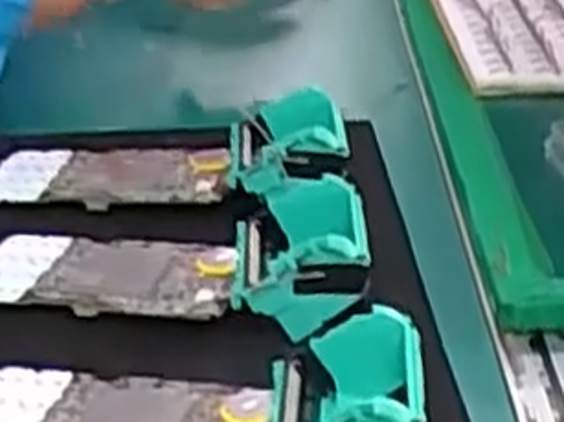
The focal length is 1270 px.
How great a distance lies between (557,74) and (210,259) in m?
0.313

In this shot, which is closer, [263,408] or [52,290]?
[263,408]

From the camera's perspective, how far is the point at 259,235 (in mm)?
639

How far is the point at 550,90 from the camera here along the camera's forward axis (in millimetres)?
847

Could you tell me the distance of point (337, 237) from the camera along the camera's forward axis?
0.574 metres

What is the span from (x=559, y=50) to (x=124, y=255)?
37.2 centimetres

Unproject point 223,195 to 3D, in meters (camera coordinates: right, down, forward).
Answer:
(-0.031, -0.009, 0.700)

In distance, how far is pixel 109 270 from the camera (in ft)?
2.127

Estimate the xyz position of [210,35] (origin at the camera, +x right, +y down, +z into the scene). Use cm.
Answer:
(-5.8, -14.5, 106.5)

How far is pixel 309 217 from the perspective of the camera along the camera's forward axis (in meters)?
0.617

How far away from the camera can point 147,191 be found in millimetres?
716

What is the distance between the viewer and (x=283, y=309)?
1.909 feet

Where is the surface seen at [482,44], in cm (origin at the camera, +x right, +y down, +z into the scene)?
(14.4, -12.1, 90.8)

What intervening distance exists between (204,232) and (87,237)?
0.062 m

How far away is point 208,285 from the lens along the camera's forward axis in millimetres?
608

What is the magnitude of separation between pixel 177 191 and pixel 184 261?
7.1 cm

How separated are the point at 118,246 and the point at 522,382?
22.5 cm

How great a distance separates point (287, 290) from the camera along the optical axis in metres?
0.576

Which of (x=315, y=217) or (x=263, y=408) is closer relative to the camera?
(x=263, y=408)

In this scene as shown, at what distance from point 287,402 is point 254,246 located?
12.7cm
